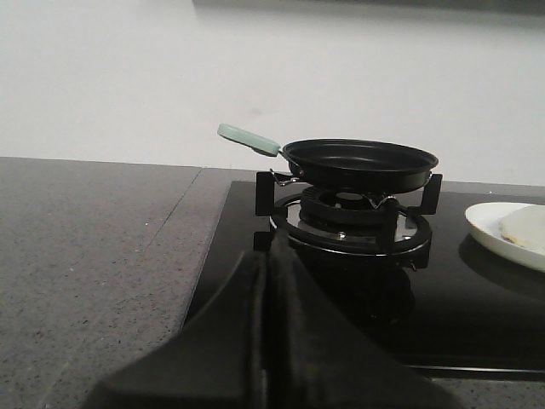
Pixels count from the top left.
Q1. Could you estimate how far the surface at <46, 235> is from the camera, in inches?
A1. about 16.8 in

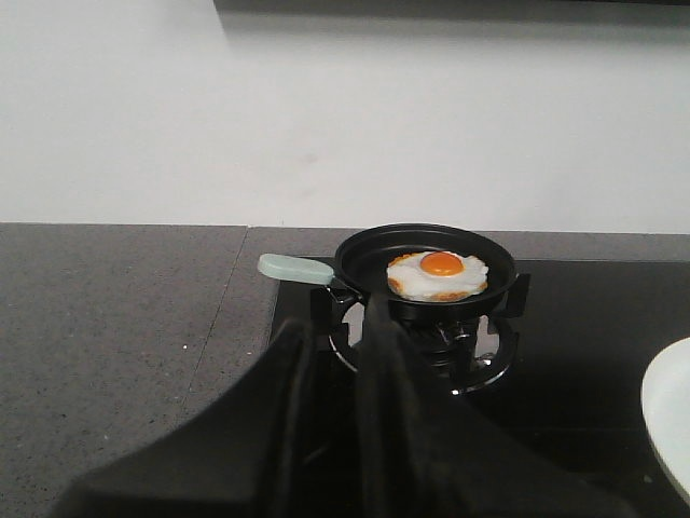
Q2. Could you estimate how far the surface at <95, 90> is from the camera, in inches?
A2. about 26.8 in

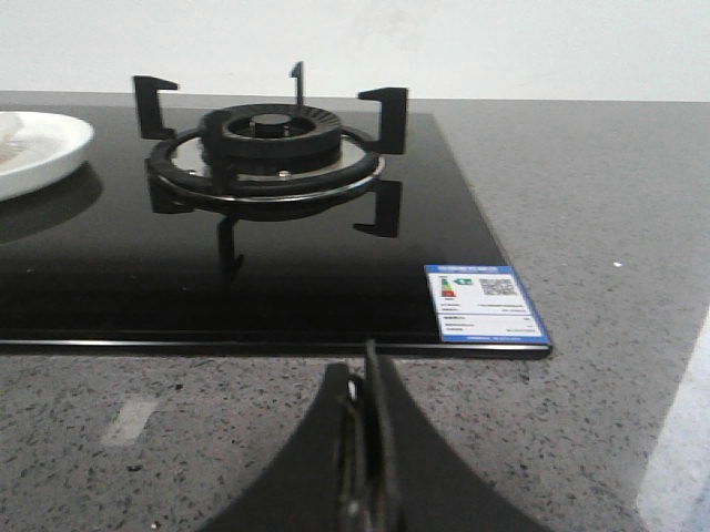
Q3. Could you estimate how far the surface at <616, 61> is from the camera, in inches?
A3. about 26.8 in

